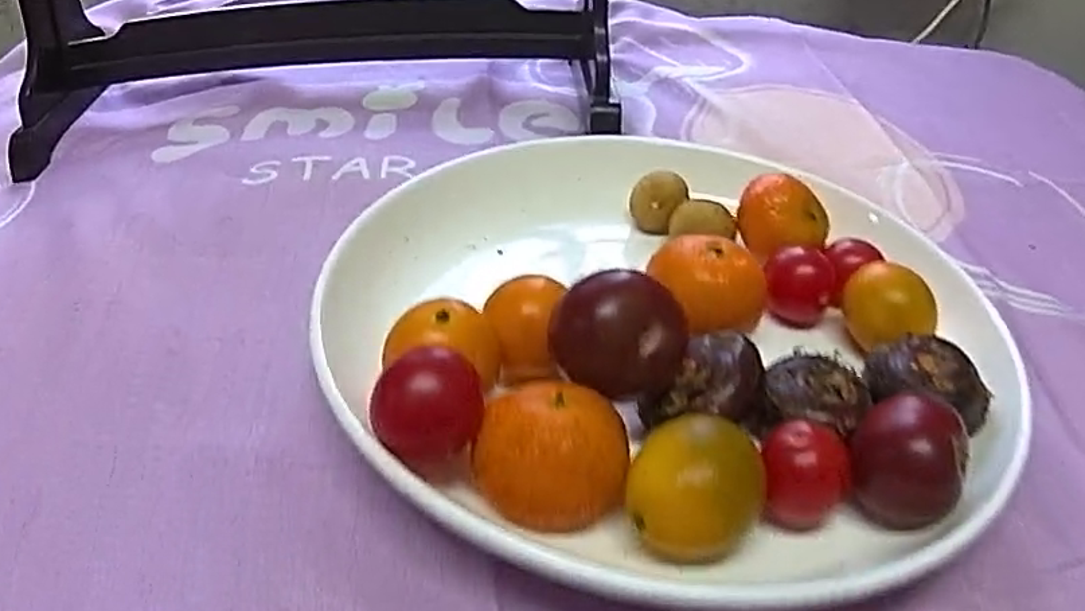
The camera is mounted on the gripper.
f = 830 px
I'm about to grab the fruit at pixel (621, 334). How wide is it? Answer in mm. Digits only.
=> 40
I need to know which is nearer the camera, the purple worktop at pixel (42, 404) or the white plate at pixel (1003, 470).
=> white plate
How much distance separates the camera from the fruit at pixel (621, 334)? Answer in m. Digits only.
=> 0.233
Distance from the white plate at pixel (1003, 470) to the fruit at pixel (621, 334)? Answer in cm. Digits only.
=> 12.7
